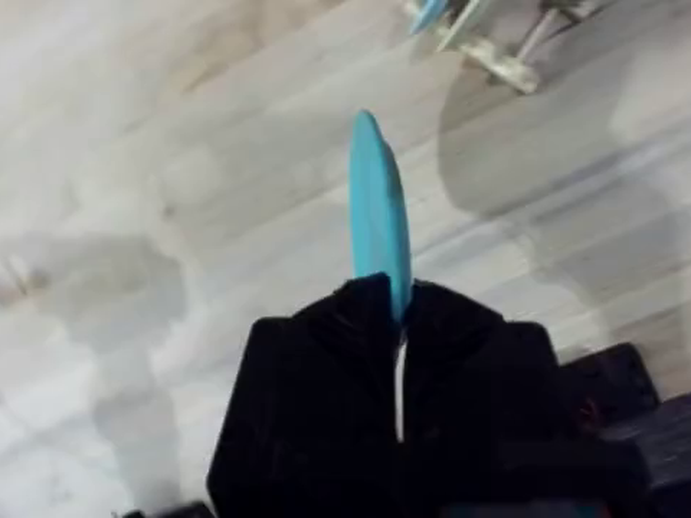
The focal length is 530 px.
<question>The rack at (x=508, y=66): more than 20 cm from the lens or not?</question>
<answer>yes</answer>
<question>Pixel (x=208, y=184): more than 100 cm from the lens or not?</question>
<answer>no</answer>
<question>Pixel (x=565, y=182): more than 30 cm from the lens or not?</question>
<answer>yes</answer>
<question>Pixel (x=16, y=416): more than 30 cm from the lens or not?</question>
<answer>yes</answer>
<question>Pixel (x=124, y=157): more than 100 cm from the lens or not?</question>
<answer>no</answer>
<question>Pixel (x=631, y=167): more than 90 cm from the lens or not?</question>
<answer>no</answer>
